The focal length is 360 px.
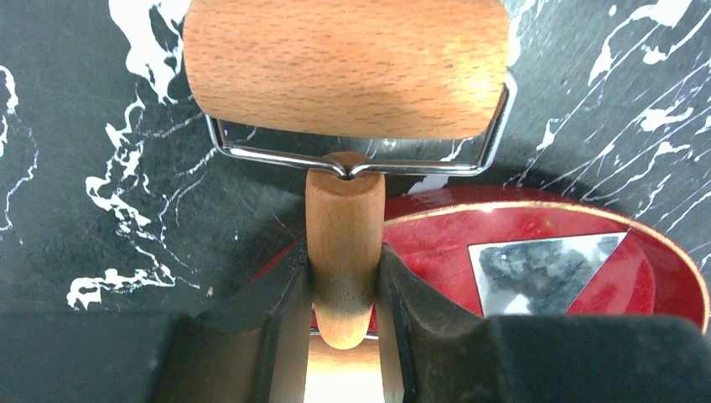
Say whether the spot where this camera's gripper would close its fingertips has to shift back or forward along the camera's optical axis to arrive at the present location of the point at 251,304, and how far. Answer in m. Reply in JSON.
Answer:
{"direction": "back", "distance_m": 0.067}

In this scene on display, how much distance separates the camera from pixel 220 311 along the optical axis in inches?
3.04

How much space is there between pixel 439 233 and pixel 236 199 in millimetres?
99

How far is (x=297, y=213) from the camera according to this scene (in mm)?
173

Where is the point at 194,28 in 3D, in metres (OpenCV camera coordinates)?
(-0.032, -0.037, 0.075)

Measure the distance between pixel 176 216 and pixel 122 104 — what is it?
5.5 cm

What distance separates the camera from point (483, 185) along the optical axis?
0.555ft

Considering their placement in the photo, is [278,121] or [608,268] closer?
[278,121]

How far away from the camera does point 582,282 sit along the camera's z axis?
0.21 m

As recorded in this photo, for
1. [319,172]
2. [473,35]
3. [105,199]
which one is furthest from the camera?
[105,199]

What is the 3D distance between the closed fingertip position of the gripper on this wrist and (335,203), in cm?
5.0

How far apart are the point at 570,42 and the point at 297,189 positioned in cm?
12.4

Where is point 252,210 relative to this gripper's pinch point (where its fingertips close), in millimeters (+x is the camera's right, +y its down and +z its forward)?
(-43, -15, 22)

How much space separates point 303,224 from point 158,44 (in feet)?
0.31

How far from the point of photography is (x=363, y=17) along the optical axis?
0.07m

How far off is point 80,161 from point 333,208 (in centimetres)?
12.1

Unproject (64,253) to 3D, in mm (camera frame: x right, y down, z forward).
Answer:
(-143, 25, 180)

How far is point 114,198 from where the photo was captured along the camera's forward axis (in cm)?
16.3

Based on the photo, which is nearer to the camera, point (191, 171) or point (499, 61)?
point (499, 61)

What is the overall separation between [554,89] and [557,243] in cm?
8.4

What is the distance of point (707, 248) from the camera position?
0.20 m

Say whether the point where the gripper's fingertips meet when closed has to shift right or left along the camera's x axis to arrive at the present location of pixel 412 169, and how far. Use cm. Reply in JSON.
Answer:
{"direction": "right", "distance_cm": 2.1}

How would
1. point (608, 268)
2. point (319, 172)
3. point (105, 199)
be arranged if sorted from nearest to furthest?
1. point (319, 172)
2. point (105, 199)
3. point (608, 268)

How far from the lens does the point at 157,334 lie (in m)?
0.03

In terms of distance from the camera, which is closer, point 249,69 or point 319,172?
point 249,69

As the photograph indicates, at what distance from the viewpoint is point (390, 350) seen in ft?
0.30

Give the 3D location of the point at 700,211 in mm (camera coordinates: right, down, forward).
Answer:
(183, 4, 187)
